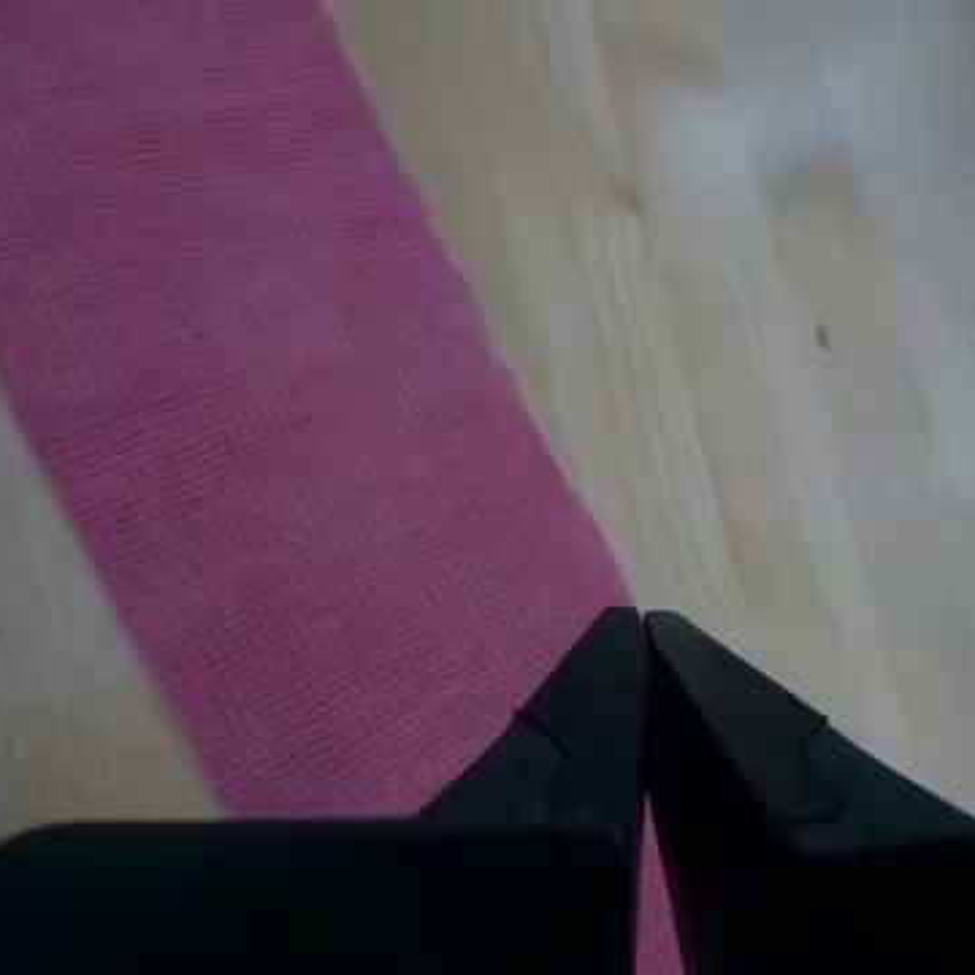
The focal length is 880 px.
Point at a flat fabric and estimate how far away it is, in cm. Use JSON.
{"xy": [228, 407], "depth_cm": 18.9}
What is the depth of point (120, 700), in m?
0.17
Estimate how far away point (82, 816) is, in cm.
16.1
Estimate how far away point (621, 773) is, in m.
0.07
